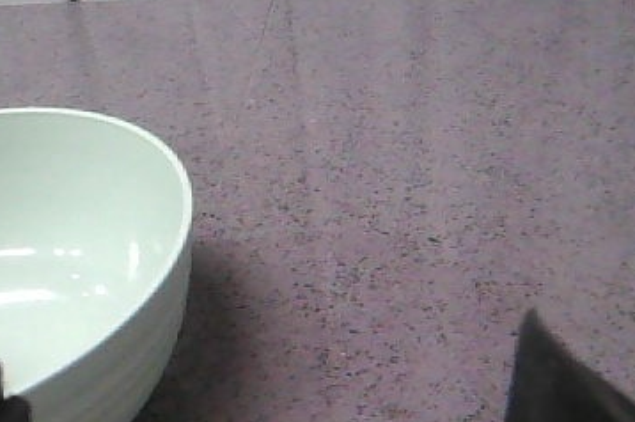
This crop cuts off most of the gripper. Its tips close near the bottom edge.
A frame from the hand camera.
The bowl at x=15, y=236: left or right of the hand? left
Would moving the gripper 50 centimetres in its pointing direction leave it still before the bowl at x=15, y=236? no
